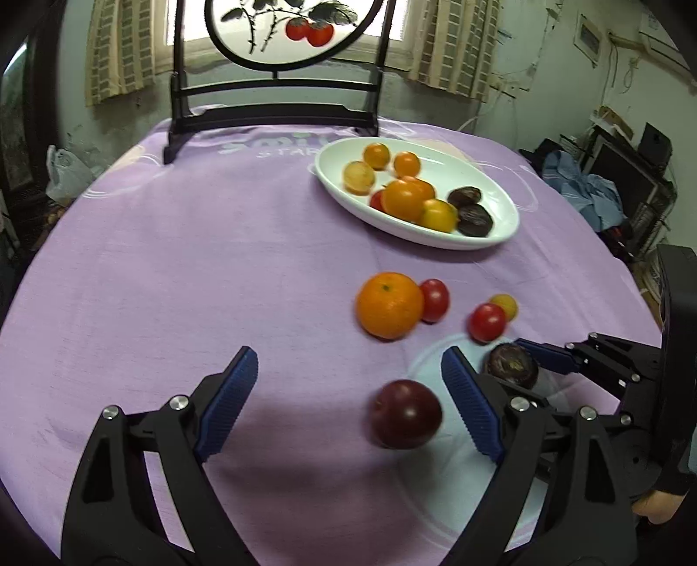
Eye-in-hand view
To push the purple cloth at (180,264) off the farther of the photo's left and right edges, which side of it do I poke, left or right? left
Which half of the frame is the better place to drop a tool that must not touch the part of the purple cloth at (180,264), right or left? right
